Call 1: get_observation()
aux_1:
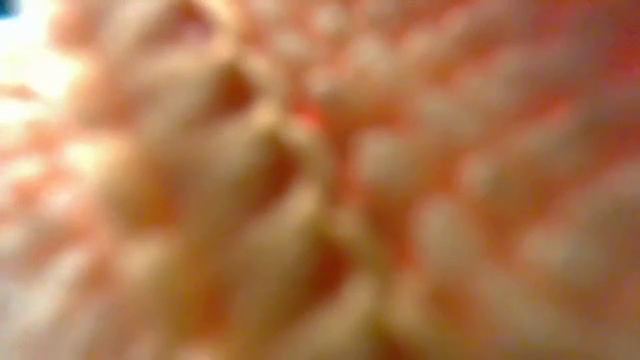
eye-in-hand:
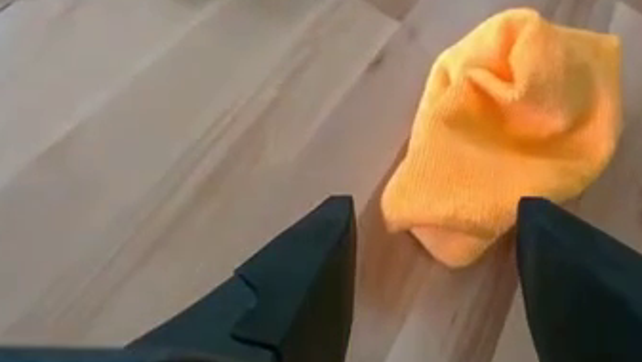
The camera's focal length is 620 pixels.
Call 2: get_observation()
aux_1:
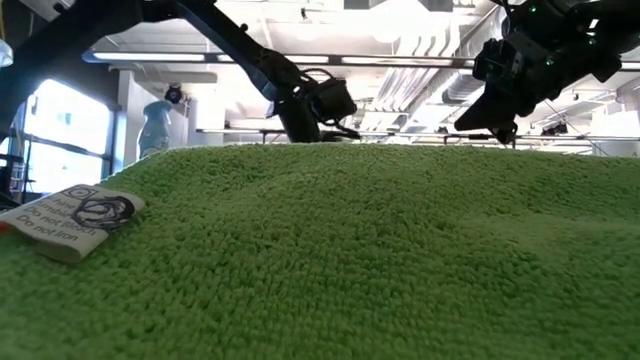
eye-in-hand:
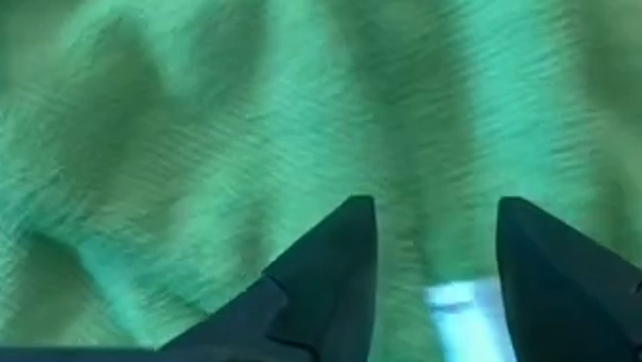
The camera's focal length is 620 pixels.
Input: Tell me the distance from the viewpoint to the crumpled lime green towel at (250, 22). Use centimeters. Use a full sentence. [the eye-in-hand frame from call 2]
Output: Relative to the camera, the crumpled lime green towel at (250, 22) sits at a depth of 11.3 cm.
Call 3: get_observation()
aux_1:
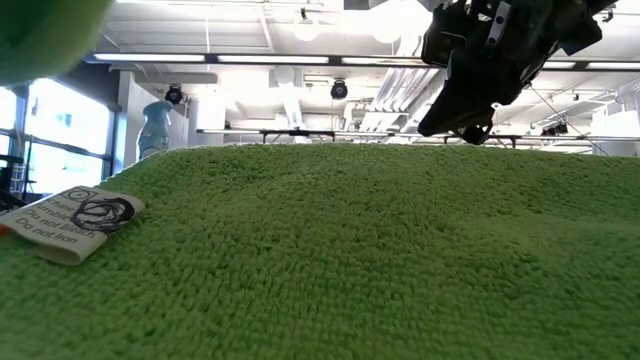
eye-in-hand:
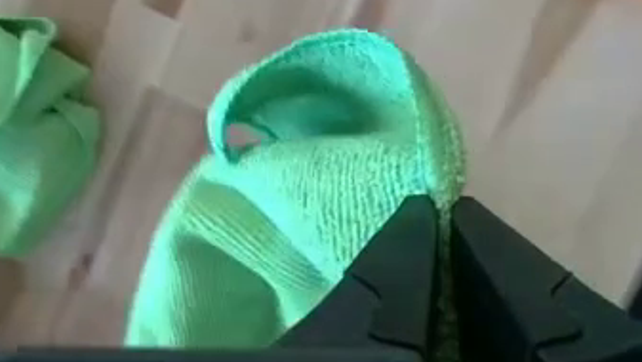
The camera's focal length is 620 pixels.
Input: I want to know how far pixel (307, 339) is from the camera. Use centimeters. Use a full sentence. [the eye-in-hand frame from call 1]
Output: Relative to the camera, pixel (307, 339) sits at a depth of 6.8 cm.
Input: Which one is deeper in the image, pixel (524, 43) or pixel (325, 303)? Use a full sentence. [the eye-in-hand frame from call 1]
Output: Given pixel (325, 303) and pixel (524, 43), the farther one from the lens is pixel (524, 43).
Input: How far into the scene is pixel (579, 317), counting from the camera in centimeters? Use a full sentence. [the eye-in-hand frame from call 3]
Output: Seen from the camera, pixel (579, 317) lies at a depth of 6.3 cm.
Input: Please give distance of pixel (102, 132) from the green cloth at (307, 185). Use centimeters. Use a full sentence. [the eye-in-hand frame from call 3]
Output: The actual distance between pixel (102, 132) and the green cloth at (307, 185) is close to 26.3 cm.
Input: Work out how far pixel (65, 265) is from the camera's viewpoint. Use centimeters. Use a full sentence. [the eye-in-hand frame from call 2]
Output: The distance from the camera to pixel (65, 265) is 12.5 cm.
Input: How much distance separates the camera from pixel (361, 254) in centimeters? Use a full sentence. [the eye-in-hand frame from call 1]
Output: The distance from the camera to pixel (361, 254) is 30.3 cm.
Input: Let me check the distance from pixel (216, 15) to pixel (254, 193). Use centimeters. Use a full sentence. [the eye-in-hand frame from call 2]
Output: Going straight from pixel (216, 15) to pixel (254, 193) covers 3.3 cm.
